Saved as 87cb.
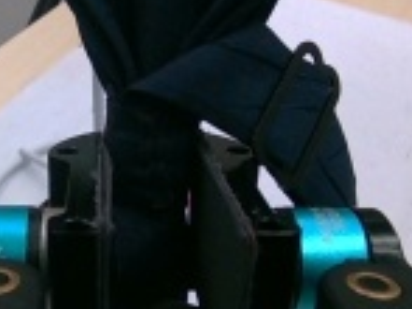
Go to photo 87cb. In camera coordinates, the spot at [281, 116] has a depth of 101 millimetres.
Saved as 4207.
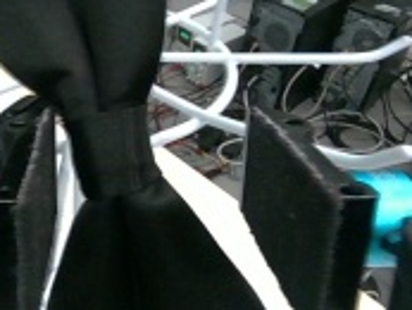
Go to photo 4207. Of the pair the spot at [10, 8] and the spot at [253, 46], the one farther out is the spot at [253, 46].
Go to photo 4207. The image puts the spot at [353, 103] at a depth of 1802 millimetres.
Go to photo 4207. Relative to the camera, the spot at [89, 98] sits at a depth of 101 millimetres.
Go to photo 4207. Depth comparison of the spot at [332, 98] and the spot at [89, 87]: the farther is the spot at [332, 98].
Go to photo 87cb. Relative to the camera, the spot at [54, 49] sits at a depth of 526 millimetres.
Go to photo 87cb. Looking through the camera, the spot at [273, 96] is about 100 millimetres away.
